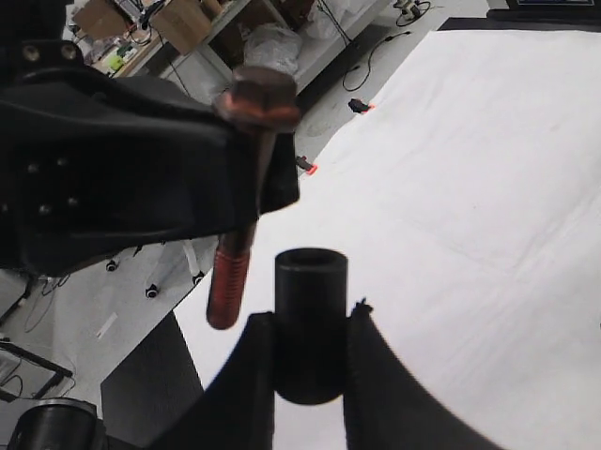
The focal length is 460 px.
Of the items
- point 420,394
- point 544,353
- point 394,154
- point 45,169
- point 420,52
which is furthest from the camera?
point 420,52

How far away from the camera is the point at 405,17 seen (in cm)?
261.2

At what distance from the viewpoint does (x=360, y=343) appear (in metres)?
0.098

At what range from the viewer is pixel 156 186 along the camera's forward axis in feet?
0.342

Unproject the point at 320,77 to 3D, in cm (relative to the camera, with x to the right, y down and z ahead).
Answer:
(9.6, -78.1, 282.2)

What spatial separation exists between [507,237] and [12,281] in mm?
3875

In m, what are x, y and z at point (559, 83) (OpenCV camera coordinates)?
(0.277, -0.133, 0.508)

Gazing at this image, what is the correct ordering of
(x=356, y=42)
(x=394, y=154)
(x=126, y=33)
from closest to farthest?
(x=394, y=154) < (x=356, y=42) < (x=126, y=33)

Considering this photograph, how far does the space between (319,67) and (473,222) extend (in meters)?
2.274

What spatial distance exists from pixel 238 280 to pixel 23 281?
4018 millimetres

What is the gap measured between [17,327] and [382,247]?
145.52 inches

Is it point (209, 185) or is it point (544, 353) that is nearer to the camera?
point (209, 185)

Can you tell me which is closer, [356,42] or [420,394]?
[420,394]

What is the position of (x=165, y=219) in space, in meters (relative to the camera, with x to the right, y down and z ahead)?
(-0.031, 0.003, 0.105)

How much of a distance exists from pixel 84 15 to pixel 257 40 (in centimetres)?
132.6

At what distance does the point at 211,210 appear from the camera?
0.323 feet

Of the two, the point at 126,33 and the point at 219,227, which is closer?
the point at 219,227

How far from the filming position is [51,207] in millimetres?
113

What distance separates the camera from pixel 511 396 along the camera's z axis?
0.346 m

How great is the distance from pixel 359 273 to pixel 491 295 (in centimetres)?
15.4

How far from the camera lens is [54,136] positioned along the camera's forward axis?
0.105 meters

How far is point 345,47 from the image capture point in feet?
8.653

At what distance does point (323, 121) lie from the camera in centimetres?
246.4
